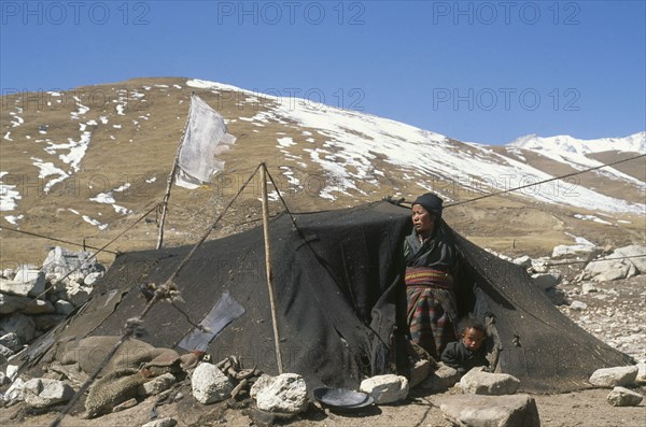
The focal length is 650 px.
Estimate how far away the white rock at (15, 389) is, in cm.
656.2
